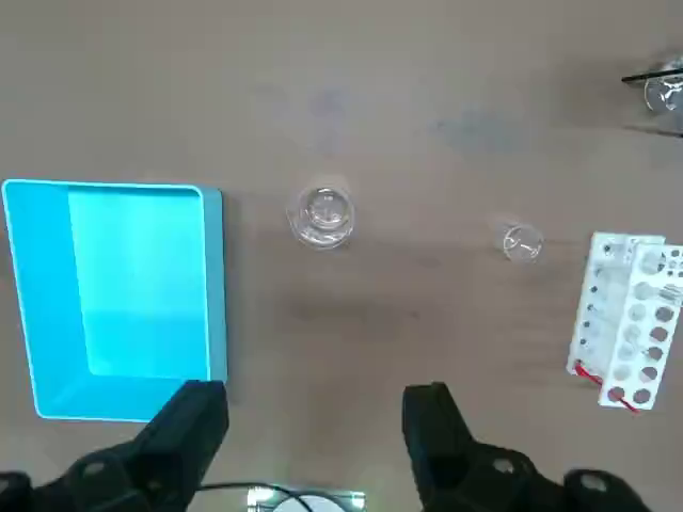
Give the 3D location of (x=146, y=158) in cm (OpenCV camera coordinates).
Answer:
(-27.9, -14.4, 57.9)

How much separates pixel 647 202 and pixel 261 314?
1.902ft

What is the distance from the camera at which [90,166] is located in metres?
0.583

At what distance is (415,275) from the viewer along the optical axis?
2.002ft

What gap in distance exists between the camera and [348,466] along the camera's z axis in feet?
2.267

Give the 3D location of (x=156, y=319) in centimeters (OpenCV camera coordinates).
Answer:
(-29.2, 9.2, 63.8)

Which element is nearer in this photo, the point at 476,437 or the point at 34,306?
the point at 34,306

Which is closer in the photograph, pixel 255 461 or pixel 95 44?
pixel 95 44

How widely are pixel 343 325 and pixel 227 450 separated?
299mm

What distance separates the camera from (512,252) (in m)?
0.599

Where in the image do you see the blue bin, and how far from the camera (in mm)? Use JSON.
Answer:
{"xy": [213, 289], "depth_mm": 562}

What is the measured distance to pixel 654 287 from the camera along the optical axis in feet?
1.656

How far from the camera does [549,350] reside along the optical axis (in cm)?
63.4

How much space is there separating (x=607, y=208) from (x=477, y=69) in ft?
0.883

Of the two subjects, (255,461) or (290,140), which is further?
(255,461)

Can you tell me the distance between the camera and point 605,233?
58.8 cm

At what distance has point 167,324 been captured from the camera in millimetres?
640
